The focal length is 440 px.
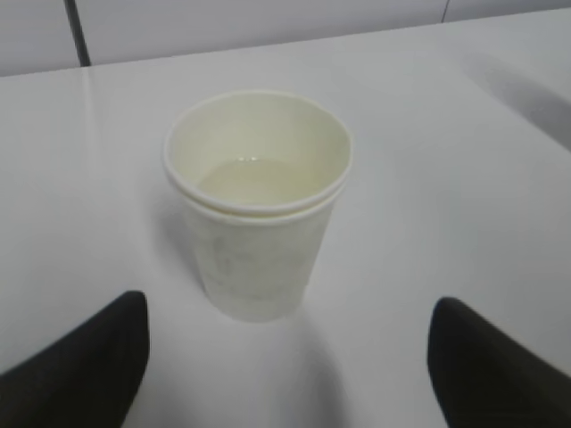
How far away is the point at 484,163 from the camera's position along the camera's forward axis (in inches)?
11.78

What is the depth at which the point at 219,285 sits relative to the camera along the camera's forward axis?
7.01 inches

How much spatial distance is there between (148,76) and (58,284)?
20.5 centimetres

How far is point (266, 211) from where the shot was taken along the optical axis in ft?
0.451

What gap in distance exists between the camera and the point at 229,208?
0.137 metres

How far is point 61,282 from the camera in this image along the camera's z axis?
0.205m

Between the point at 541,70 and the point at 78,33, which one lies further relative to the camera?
the point at 541,70

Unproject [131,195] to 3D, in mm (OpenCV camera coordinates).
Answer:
(-88, -2, 251)

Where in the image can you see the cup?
(259, 206)

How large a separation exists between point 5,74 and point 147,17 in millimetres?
120

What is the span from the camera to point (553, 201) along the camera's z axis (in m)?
0.274

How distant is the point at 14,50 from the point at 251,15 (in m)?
0.195

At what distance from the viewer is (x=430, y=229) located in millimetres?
248

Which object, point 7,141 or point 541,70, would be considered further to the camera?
point 541,70

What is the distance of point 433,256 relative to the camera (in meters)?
0.233

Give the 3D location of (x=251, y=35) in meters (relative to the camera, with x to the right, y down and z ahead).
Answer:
(-0.032, -0.155, 0.415)
